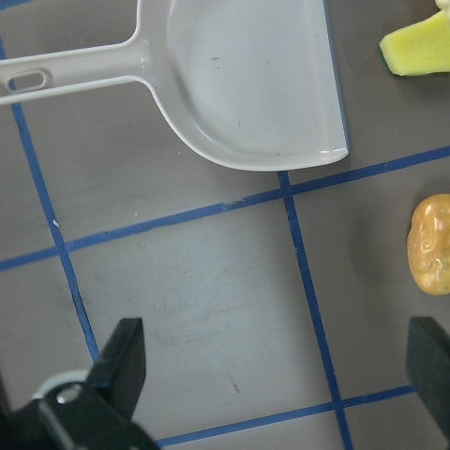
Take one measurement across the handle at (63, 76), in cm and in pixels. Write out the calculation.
Physical size ≈ 3.6 cm
Edge pixels: (60, 51), (66, 93)
Size in pixels = √((66 - 60)² + (93 - 51)²) = 42 px
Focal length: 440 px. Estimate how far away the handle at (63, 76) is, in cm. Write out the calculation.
Distance = focal length × physical size / size in pixels = 440 × 3.6 / 42 = 37.7 cm
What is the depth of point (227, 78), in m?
0.417
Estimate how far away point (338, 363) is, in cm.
46.6
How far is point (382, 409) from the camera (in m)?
0.474
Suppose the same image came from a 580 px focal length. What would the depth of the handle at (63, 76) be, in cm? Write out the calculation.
Distance = focal length × physical size / size in pixels = 580 × 3.6 / 42 = 49.7 cm
